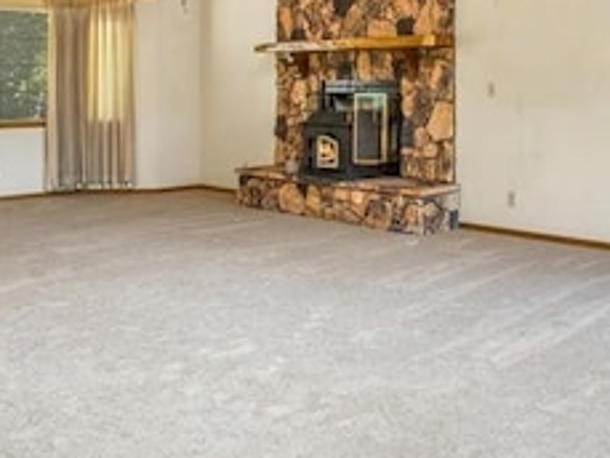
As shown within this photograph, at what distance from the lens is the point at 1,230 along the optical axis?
7.15 metres

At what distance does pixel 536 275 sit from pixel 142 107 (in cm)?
569

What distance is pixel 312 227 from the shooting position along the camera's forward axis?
6.74m

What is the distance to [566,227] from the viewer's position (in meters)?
5.84

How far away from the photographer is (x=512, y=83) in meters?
6.06

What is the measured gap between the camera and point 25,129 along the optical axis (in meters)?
8.91

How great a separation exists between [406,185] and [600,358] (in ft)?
11.2

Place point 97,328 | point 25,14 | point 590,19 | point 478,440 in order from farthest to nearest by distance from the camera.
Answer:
point 25,14
point 590,19
point 97,328
point 478,440

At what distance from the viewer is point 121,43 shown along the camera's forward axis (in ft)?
29.4

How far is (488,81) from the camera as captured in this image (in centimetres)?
625

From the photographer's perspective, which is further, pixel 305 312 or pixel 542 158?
pixel 542 158

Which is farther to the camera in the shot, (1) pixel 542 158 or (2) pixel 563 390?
(1) pixel 542 158

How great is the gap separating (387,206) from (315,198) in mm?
901

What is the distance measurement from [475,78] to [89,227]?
136 inches

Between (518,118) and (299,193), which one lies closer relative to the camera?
(518,118)

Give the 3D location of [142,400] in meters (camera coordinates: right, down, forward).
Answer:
(-0.58, 0.63, 3.34)

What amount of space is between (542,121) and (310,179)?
2.27 m

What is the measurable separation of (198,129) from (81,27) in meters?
1.71

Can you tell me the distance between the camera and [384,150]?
7.24 meters

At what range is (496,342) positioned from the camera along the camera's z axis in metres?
3.74

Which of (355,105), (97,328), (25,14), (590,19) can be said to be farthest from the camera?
(25,14)

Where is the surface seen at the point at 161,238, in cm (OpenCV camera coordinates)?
(-106, 3, 659)

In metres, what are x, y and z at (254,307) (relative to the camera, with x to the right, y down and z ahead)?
(-0.23, 0.40, 4.52)
